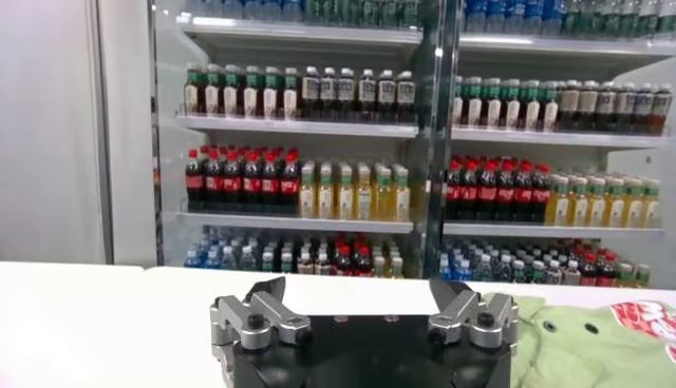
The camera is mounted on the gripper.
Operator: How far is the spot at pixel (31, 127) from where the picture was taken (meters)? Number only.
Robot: 1.85
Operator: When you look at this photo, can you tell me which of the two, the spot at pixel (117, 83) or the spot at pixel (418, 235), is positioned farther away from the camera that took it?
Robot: spot at pixel (117, 83)
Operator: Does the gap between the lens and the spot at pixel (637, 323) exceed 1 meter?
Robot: No
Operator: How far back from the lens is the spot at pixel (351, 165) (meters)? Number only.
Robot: 1.44
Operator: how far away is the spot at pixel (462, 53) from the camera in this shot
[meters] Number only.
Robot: 1.36
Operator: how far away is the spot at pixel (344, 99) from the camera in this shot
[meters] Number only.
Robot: 1.29
